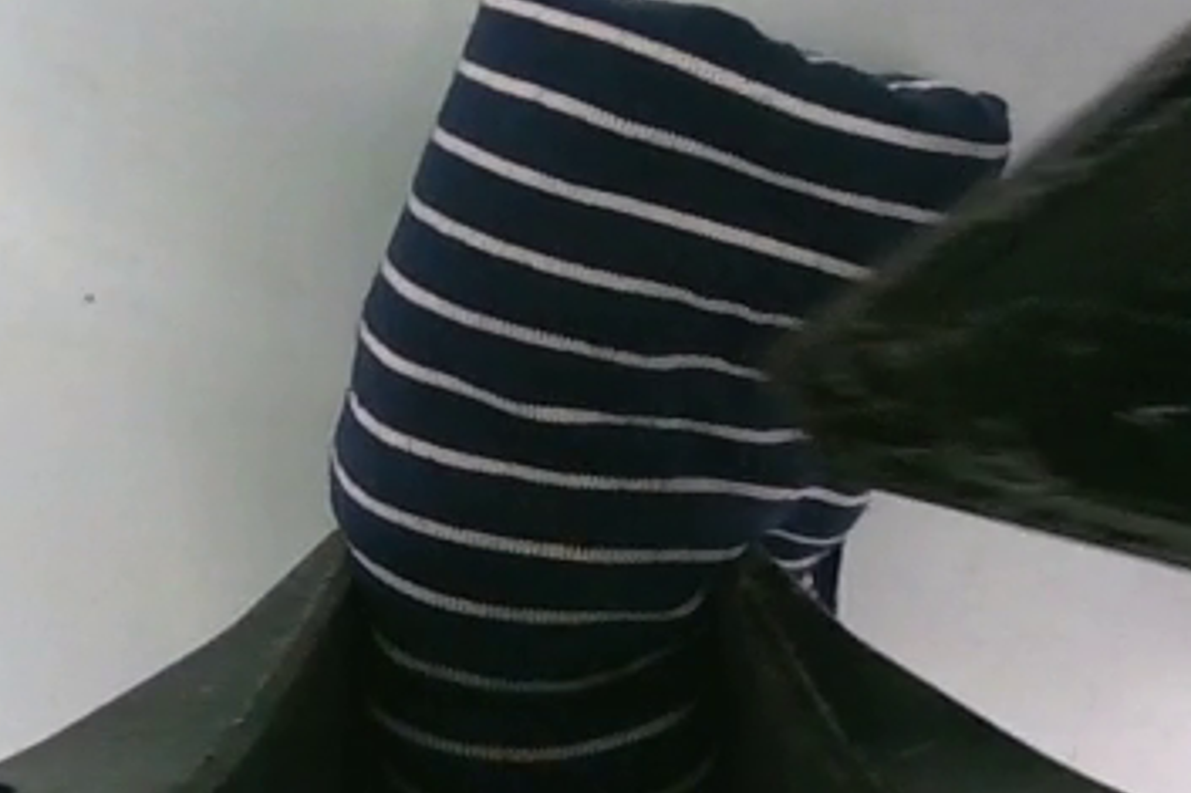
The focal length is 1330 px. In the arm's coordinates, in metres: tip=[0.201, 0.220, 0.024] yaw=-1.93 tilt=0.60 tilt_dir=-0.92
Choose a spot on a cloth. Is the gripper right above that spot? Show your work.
Cloth: pixel (649, 183)
Going straight down, the gripper lands at: (538, 552)
Offset right in the picture ≈ 0.004 m
Offset up in the picture ≈ 0.046 m
Picture right, in the arm's axes = (cos(yaw), sin(yaw)) = (cos(-1.93), sin(-1.93)) = (-0.352, -0.936)
Picture up, in the arm's axes = (-sin(yaw), cos(yaw)) = (0.936, -0.352)
Move = offset right × picture right + offset up × picture up = 0.004 × (-0.352, -0.936) + 0.046 × (0.936, -0.352) = (0.042, -0.020) m
Goal = tip + move = (0.201, 0.220) + (0.042, -0.020) = (0.243, 0.200) m
Distance to move = √(0.042² + (-0.020)²) = 0.047 m
Lined up (within 0.02 m)? 0.047 ≥ 0.02, so no
